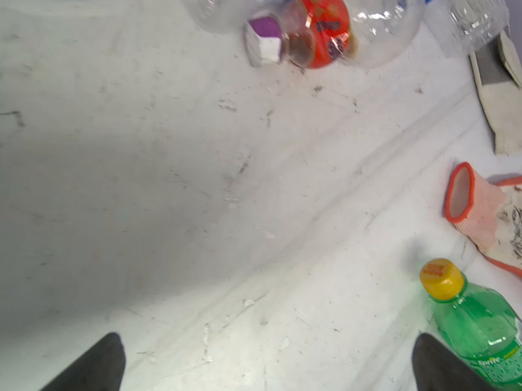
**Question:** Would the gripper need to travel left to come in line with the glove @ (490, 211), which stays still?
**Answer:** No

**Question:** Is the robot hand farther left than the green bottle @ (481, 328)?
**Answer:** Yes

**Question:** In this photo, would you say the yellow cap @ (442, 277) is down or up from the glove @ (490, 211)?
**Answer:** Down

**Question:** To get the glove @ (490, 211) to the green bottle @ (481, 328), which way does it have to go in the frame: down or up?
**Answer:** Down

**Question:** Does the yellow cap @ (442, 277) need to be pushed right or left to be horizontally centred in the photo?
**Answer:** Left

